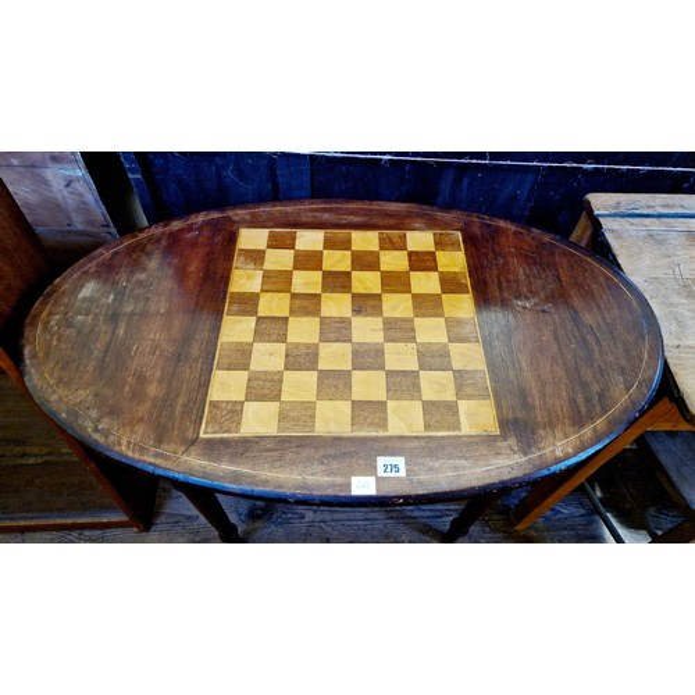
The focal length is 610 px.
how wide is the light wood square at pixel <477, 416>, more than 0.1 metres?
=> No
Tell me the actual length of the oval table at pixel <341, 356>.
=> 0.818 metres
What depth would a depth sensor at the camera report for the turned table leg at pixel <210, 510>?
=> 0.911 metres
